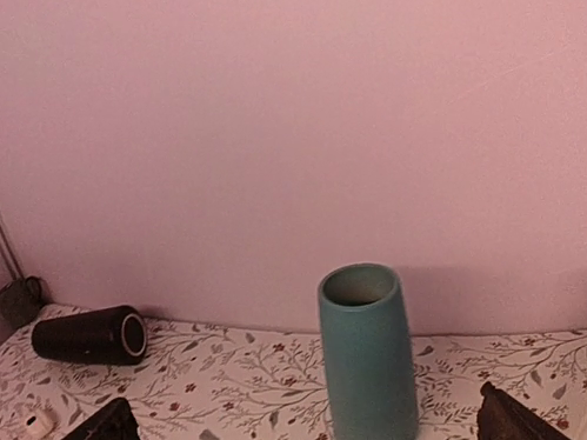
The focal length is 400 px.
The spot at pixel x=575, y=190 has a depth from the camera of forty centimetres.
Measured from the camera, the spot at pixel x=47, y=102 is fifty-six centimetres away.
Measured from the camera, the spot at pixel x=414, y=34 is thirty-eight centimetres away.
The distance between the lens and the spot at pixel x=335, y=434 is forty centimetres.
